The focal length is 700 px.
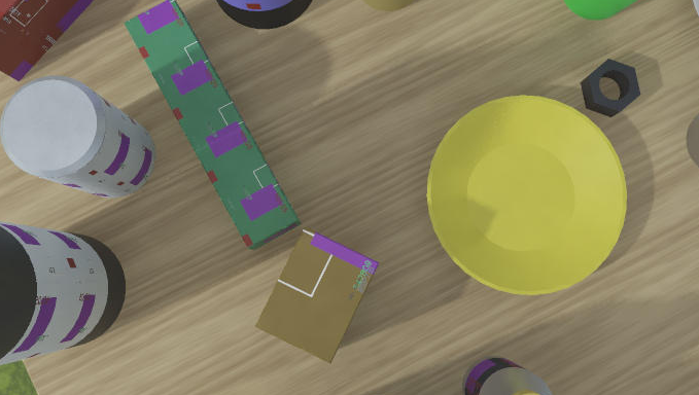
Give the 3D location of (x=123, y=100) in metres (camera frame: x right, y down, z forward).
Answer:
(-0.182, -0.079, 0.574)

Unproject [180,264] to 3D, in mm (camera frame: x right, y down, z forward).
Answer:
(-133, 53, 559)

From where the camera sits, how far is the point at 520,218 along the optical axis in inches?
21.94

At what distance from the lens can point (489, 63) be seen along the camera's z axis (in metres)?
0.576

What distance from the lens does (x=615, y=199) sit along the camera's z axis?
542mm

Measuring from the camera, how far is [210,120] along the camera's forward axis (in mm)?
536

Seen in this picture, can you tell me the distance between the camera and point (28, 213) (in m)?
0.565

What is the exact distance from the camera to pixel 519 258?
55.1 cm

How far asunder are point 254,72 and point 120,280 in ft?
0.639

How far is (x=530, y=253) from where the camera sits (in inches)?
21.77

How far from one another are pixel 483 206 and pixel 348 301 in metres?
0.151

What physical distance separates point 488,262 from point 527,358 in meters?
0.083

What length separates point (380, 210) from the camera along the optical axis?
0.563 meters

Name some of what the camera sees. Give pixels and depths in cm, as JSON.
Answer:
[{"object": "box", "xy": [212, 124], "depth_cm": 53.6}, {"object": "can", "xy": [75, 138], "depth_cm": 44.7}]
